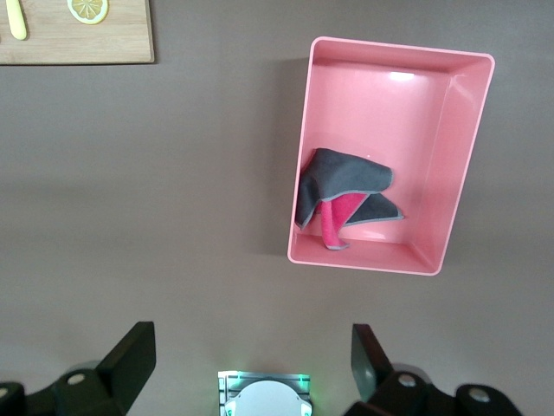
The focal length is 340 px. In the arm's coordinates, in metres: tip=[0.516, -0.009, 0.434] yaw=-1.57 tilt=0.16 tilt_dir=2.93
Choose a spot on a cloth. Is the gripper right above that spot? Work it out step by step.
Cloth: pixel (342, 186)
Where the gripper would land: (278, 176)
Offset right in the image ≈ 0.106 m
Offset up in the image ≈ -0.013 m
Image right, in the arm's axes = (cos(yaw), sin(yaw)) = (cos(-1.57), sin(-1.57)) = (0.001, -1.000)
Image up, in the arm's axes = (-sin(yaw), cos(yaw)) = (1.000, 0.001)
Move = offset right × image right + offset up × image up = 0.106 × (0.001, -1.000) + (-0.013) × (1.000, 0.001) = (-0.013, -0.106) m
Target = tip + move = (0.516, -0.009) + (-0.013, -0.106) = (0.503, -0.115) m
Length of the move = √((-0.013)² + (-0.106)²) = 0.107 m
Lined up (within 0.02 m)? 0.107 ≥ 0.02, so no
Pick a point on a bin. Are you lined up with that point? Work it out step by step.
Bin: pixel (458, 165)
Where the gripper would land: (278, 176)
Offset right in the image ≈ 0.263 m
Offset up in the image ≈ 0.031 m
Image right, in the arm's axes = (cos(yaw), sin(yaw)) = (cos(-1.57), sin(-1.57)) = (0.001, -1.000)
Image up, in the arm's axes = (-sin(yaw), cos(yaw)) = (1.000, 0.001)
Move = offset right × image right + offset up × image up = 0.263 × (0.001, -1.000) + 0.031 × (1.000, 0.001) = (0.031, -0.263) m
Target = tip + move = (0.516, -0.009) + (0.031, -0.263) = (0.547, -0.272) m
Length of the move = √(0.031² + (-0.263)²) = 0.265 m
Lined up (within 0.02 m)? 0.265 ≥ 0.02, so no
